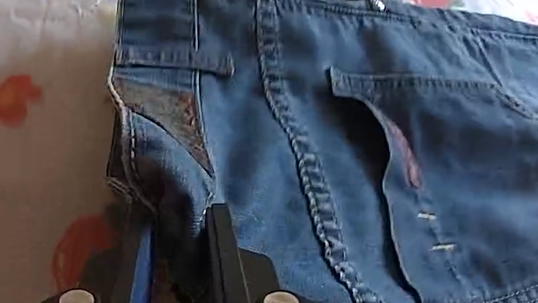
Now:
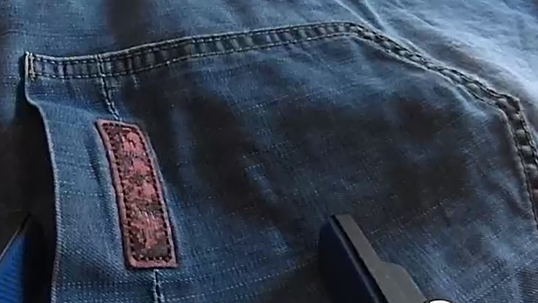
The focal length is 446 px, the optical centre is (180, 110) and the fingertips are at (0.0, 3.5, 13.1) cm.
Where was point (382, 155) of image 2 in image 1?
[512, 157]
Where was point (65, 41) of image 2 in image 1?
[346, 62]
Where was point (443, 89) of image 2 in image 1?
out of view
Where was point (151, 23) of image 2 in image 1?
[392, 62]
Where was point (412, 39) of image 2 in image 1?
[522, 101]
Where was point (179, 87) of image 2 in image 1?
[413, 104]
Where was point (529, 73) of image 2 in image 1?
out of view
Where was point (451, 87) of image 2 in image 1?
out of view
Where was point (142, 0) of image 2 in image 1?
[384, 45]
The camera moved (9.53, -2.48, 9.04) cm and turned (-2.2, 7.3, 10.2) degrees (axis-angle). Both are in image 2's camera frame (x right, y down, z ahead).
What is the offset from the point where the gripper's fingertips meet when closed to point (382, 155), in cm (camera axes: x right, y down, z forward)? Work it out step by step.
Match in image 1: (512, 157)
Lens distortion: too large to triangulate
Depth ≈ 12.6 cm
Right of the camera ≈ 6.2 cm
Down from the camera ≈ 1.4 cm
Offset = (right, down, depth) − fingertips = (6.2, 1.4, 12.6) − (0.0, 3.5, 13.1) = (6.2, -2.1, -0.5) cm
Is that point where the fingertips would close? no
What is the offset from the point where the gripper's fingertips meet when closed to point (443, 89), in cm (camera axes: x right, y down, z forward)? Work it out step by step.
Match in image 1: out of view, so can't triangulate
Depth ≈ 14.0 cm
Right of the camera ≈ 9.5 cm
Down from the camera ≈ -0.7 cm
Offset = (right, down, depth) − fingertips = (9.5, -0.7, 14.0) − (0.0, 3.5, 13.1) = (9.5, -4.2, 0.9) cm
Is that point where the fingertips would close? no
